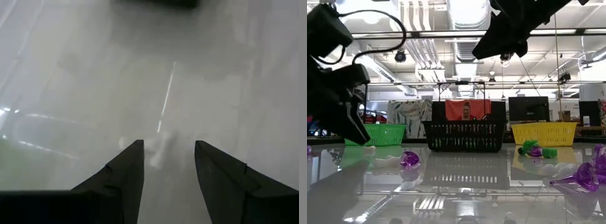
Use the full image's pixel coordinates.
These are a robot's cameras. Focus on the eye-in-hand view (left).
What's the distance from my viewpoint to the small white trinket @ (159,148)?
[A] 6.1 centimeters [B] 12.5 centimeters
B
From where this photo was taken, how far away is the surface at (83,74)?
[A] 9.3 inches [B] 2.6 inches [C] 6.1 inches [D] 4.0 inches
C
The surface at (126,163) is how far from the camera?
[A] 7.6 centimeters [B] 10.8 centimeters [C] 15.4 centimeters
A
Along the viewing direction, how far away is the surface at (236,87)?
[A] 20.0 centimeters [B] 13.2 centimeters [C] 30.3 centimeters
B
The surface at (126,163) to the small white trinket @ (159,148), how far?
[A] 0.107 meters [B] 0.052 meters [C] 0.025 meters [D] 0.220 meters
B
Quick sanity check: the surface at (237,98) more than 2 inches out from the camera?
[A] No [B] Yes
B
